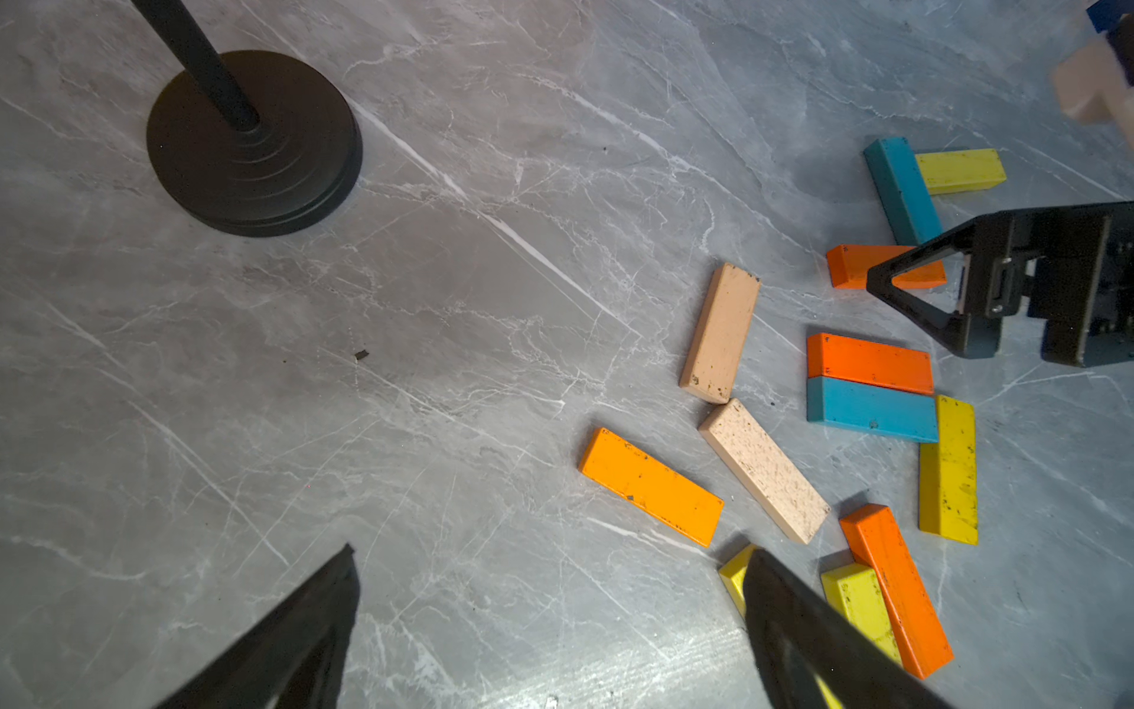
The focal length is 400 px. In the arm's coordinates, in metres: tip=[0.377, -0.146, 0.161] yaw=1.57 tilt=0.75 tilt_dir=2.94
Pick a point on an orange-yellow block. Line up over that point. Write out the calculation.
Orange-yellow block: pixel (667, 496)
Going straight down, the gripper lands at: (511, 508)
Offset right in the image ~ 0.090 m
Offset up in the image ~ 0.005 m
Image right, in the arm's axes = (cos(yaw), sin(yaw)) = (cos(1.57), sin(1.57)) = (0.001, 1.000)
Image up, in the arm's axes = (-sin(yaw), cos(yaw)) = (-1.000, 0.001)
Move = offset right * image right + offset up * image up = 0.090 * (0.001, 1.000) + 0.005 * (-1.000, 0.001) = (-0.005, 0.090) m
Target = tip + move = (0.377, -0.146) + (-0.005, 0.090) = (0.372, -0.056) m
Distance to move = sqrt((-0.005)**2 + 0.090**2) = 0.090 m
Already lined up (within 0.02 m)? 0.090 >= 0.02, so no
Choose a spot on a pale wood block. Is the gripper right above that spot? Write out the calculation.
Pale wood block: pixel (730, 429)
Going straight down, the gripper lands at: (511, 508)
Offset right in the image ~ 0.135 m
Offset up in the image ~ 0.041 m
Image right, in the arm's axes = (cos(yaw), sin(yaw)) = (cos(1.57), sin(1.57)) = (0.001, 1.000)
Image up, in the arm's axes = (-sin(yaw), cos(yaw)) = (-1.000, 0.001)
Move = offset right * image right + offset up * image up = 0.135 * (0.001, 1.000) + 0.041 * (-1.000, 0.001) = (-0.041, 0.135) m
Target = tip + move = (0.377, -0.146) + (-0.041, 0.135) = (0.336, -0.011) m
Distance to move = sqrt((-0.041)**2 + 0.135**2) = 0.141 m
Lined up (within 0.02 m)? 0.141 >= 0.02, so no
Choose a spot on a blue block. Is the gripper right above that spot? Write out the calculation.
Blue block: pixel (844, 405)
Going straight down, the gripper lands at: (511, 508)
Offset right in the image ~ 0.220 m
Offset up in the image ~ 0.057 m
Image right, in the arm's axes = (cos(yaw), sin(yaw)) = (cos(1.57), sin(1.57)) = (0.001, 1.000)
Image up, in the arm's axes = (-sin(yaw), cos(yaw)) = (-1.000, 0.001)
Move = offset right * image right + offset up * image up = 0.220 * (0.001, 1.000) + 0.057 * (-1.000, 0.001) = (-0.057, 0.220) m
Target = tip + move = (0.377, -0.146) + (-0.057, 0.220) = (0.320, 0.074) m
Distance to move = sqrt((-0.057)**2 + 0.220**2) = 0.227 m
Lined up (within 0.02 m)? 0.227 >= 0.02, so no
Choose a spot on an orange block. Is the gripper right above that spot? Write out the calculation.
Orange block: pixel (872, 530)
Going straight down, the gripper lands at: (511, 508)
Offset right in the image ~ 0.226 m
Offset up in the image ~ -0.017 m
Image right, in the arm's axes = (cos(yaw), sin(yaw)) = (cos(1.57), sin(1.57)) = (0.001, 1.000)
Image up, in the arm's axes = (-sin(yaw), cos(yaw)) = (-1.000, 0.001)
Move = offset right * image right + offset up * image up = 0.226 * (0.001, 1.000) + (-0.017) * (-1.000, 0.001) = (0.017, 0.226) m
Target = tip + move = (0.377, -0.146) + (0.017, 0.226) = (0.394, 0.080) m
Distance to move = sqrt(0.017**2 + 0.226**2) = 0.227 m
Lined up (within 0.02 m)? 0.227 >= 0.02, so no
